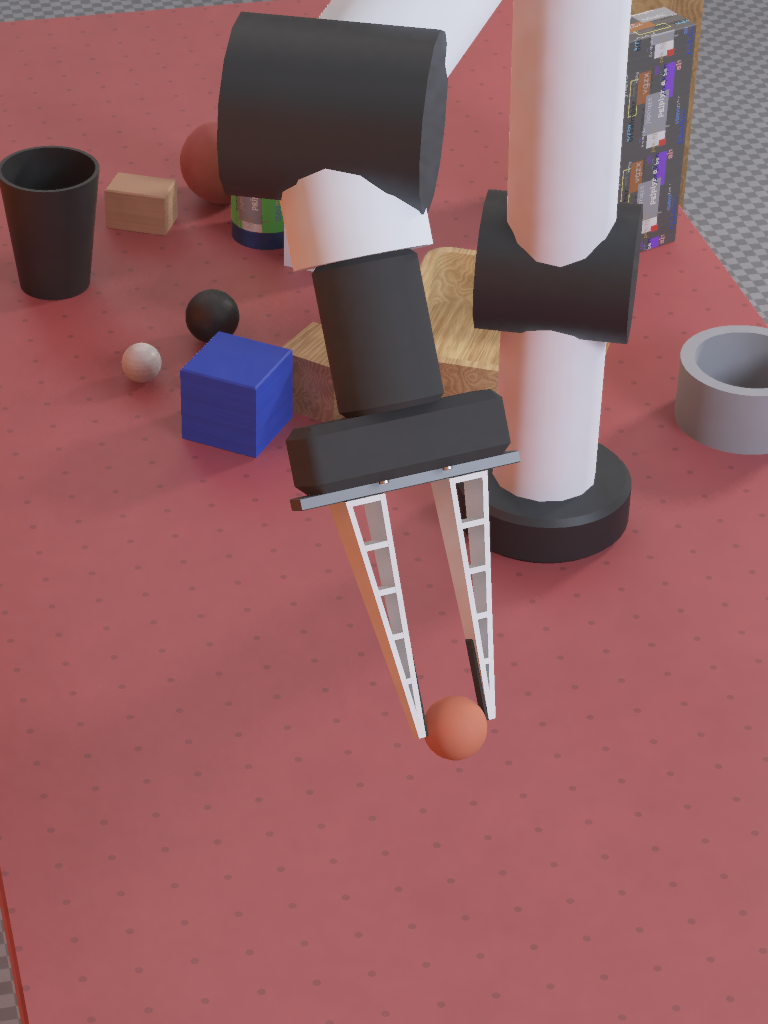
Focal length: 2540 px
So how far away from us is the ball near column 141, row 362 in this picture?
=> Depth: 1.81 m.
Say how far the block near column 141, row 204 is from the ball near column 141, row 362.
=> Somewhere around 0.23 m.
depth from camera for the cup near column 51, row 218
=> Around 1.87 m.
